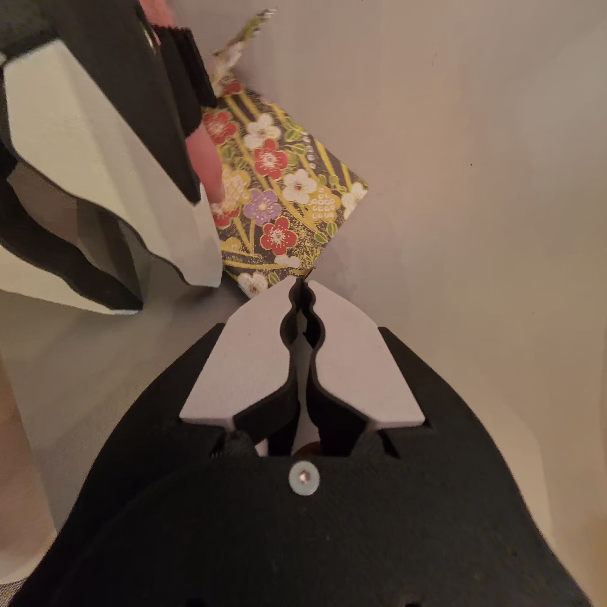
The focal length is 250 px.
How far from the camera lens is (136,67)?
5.2 centimetres

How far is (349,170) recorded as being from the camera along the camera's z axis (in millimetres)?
149

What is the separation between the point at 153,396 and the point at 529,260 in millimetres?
213

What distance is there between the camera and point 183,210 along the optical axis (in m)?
0.080

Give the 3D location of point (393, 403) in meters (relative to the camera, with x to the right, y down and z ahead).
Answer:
(0.024, 0.027, 0.068)

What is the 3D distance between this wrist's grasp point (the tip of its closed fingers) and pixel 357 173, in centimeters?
7.3

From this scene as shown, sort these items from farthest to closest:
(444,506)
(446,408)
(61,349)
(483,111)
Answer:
(483,111), (61,349), (446,408), (444,506)

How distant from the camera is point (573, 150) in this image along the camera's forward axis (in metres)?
0.165

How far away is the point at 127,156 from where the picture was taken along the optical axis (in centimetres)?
6.4

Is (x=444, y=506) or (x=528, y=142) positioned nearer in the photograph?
(x=444, y=506)

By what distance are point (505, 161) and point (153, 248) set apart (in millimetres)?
206

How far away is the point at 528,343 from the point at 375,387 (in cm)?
15.3

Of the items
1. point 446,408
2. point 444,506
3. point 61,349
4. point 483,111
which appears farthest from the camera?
point 483,111

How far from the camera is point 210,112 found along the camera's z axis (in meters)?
0.139

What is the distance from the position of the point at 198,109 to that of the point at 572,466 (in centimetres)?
28.6

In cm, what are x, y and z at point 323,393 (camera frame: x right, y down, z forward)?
(0.5, 2.5, 7.0)

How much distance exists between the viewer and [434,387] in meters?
0.072

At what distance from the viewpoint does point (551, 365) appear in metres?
0.165

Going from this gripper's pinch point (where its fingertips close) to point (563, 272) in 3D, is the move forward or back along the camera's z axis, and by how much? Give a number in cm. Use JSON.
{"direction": "forward", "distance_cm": 2.2}

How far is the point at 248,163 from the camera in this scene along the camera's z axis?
5.56 inches

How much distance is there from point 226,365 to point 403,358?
2.18 inches

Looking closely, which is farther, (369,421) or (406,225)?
(406,225)

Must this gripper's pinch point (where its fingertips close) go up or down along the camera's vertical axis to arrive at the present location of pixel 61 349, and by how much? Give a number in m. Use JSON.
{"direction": "down", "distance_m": 0.034}

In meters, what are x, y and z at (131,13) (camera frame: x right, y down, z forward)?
(-0.031, -0.053, 0.047)

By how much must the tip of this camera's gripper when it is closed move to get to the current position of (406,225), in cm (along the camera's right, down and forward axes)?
(6.2, -3.6, 1.0)

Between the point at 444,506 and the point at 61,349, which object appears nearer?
the point at 444,506

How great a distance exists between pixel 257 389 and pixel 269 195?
111 millimetres
